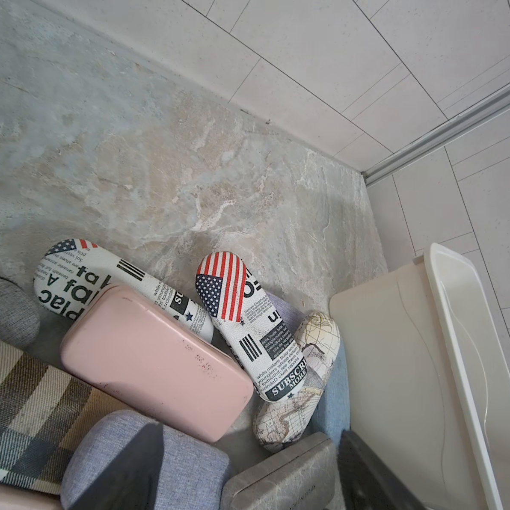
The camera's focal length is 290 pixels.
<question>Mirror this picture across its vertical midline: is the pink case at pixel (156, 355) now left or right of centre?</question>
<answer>right</answer>
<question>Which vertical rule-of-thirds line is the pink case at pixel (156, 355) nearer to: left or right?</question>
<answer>left</answer>
